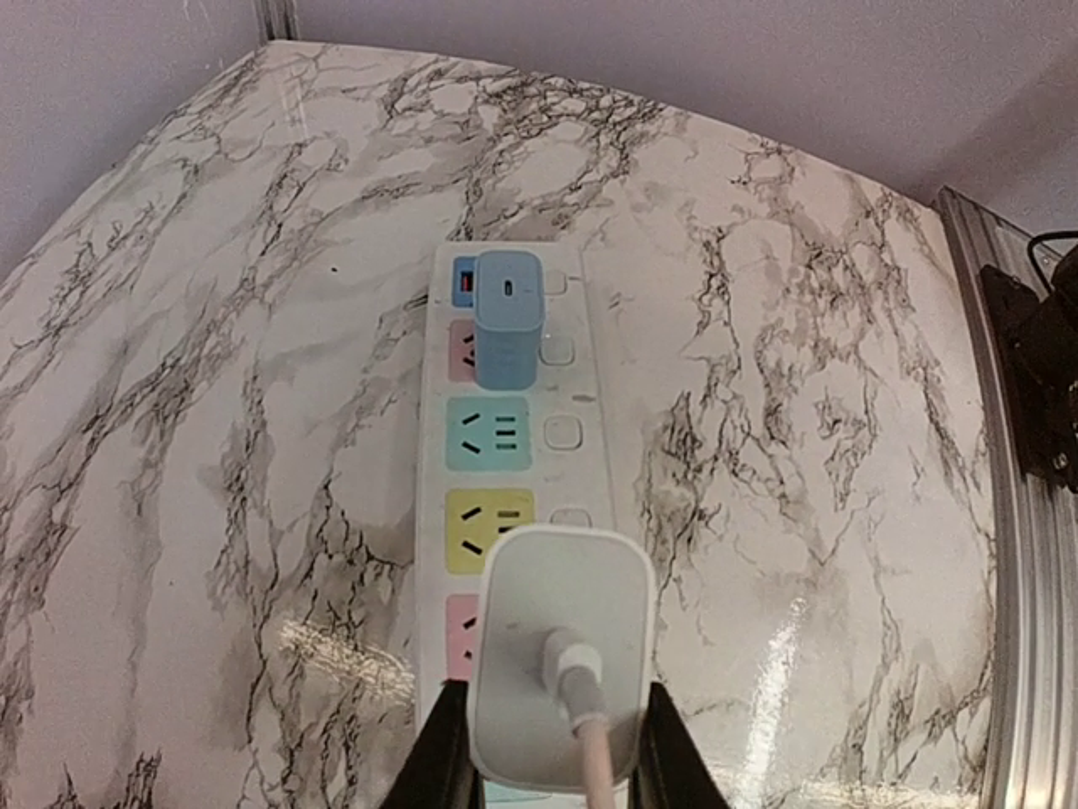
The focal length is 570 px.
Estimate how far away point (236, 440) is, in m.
0.251
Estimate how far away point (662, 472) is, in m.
0.265
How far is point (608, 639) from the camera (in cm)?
8.3
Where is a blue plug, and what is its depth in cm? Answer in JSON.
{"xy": [511, 307], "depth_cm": 21.4}
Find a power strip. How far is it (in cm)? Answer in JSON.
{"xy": [507, 459], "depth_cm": 22.8}
